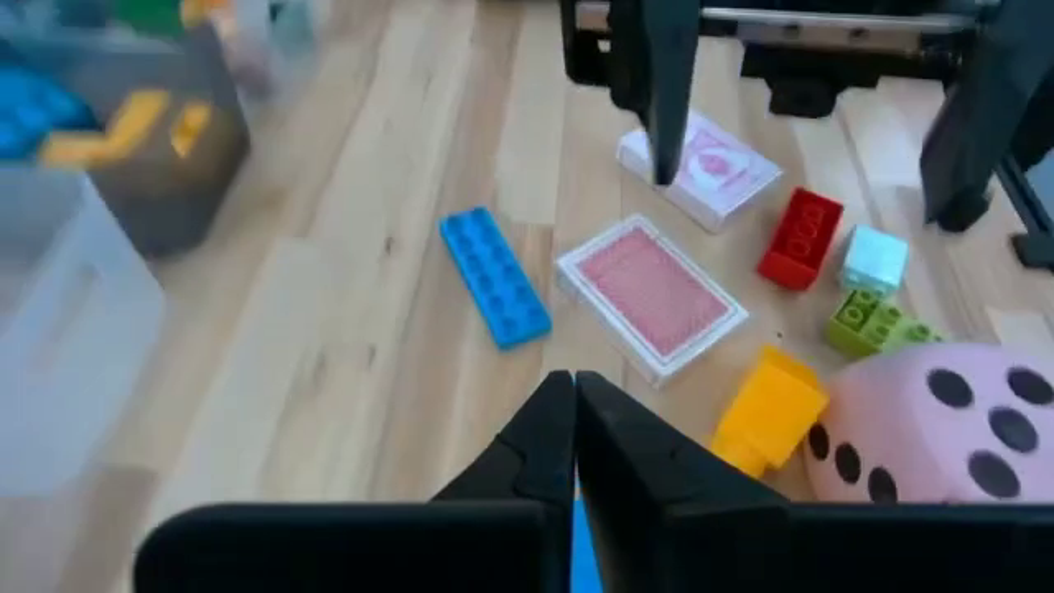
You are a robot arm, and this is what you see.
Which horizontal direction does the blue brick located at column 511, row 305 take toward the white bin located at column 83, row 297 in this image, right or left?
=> Left
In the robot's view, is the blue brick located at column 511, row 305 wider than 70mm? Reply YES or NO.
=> NO
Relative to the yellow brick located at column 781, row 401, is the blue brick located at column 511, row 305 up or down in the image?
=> Up
